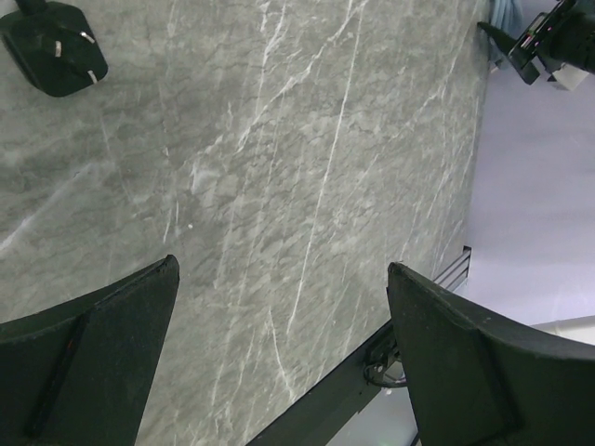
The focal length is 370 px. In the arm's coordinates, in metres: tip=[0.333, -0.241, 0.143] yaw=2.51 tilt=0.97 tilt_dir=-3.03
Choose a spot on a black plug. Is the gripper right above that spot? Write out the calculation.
Black plug: at (51, 46)
Going straight down, the gripper lands at: (140, 212)
Gap right in the image ≈ -0.043 m
Gap up in the image ≈ 0.090 m
Image right, in the arm's axes = (cos(yaw), sin(yaw)) = (cos(2.51), sin(2.51)) = (-0.807, 0.590)
Image up, in the arm's axes = (-sin(yaw), cos(yaw)) = (-0.590, -0.807)
Move = gap right × image right + gap up × image up = -0.043 × (-0.807, 0.590) + 0.090 × (-0.590, -0.807) = (-0.018, -0.098) m
Goal = tip + move = (0.333, -0.241) + (-0.018, -0.098) = (0.315, -0.339) m
Length of the move = √((-0.018)² + (-0.098)²) = 0.100 m
Lined up (within 0.02 m)? 0.100 ≥ 0.02, so no
